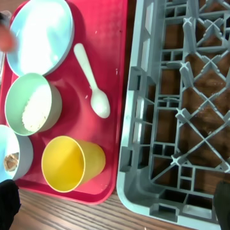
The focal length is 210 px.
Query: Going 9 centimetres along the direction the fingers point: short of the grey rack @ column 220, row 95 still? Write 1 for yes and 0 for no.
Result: 1
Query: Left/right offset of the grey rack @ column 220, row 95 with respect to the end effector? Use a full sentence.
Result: Compared with the fingertips, the grey rack @ column 220, row 95 sits off to the side by 5.8 inches right.
